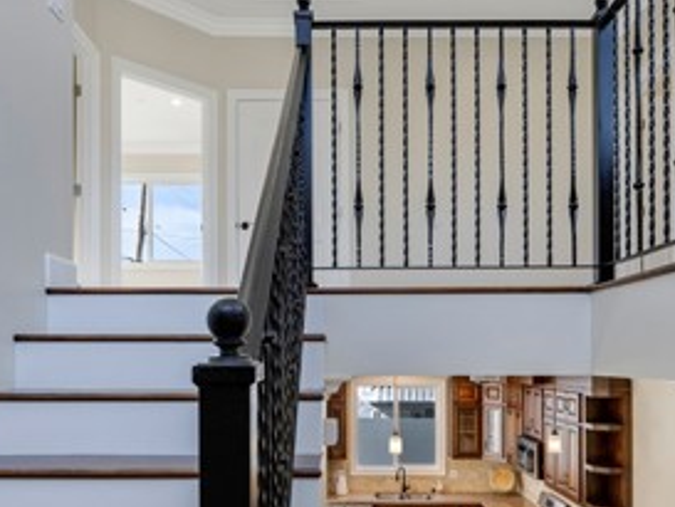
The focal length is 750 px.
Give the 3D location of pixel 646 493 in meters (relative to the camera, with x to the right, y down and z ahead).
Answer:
(2.25, 1.76, 5.35)

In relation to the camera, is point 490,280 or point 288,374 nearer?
point 288,374

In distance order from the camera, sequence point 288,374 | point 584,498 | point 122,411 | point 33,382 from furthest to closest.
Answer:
point 584,498 → point 33,382 → point 122,411 → point 288,374

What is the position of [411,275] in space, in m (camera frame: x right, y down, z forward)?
(0.61, 0.20, 6.21)

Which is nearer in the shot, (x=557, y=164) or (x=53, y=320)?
(x=53, y=320)

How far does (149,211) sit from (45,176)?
5923 millimetres

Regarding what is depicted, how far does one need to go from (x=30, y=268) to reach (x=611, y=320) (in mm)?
2219

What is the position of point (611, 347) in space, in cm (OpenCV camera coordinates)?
(106, 37, 292)

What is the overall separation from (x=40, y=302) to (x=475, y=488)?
262 inches

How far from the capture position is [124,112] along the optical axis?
7888mm

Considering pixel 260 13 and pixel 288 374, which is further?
pixel 260 13

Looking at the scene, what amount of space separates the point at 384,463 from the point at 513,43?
189 inches

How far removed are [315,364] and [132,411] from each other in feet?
2.04

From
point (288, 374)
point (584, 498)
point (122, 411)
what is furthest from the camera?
point (584, 498)

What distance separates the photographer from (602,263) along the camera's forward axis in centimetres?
329

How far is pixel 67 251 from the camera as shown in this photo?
10.5ft

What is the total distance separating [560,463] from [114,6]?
16.7 feet

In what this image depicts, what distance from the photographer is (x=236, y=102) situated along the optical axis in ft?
20.6

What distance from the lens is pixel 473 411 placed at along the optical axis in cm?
864

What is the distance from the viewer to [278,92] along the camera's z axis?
6.27 metres

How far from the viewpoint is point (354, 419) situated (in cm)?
868

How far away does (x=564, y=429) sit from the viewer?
6.29 meters

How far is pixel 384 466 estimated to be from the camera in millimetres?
8674
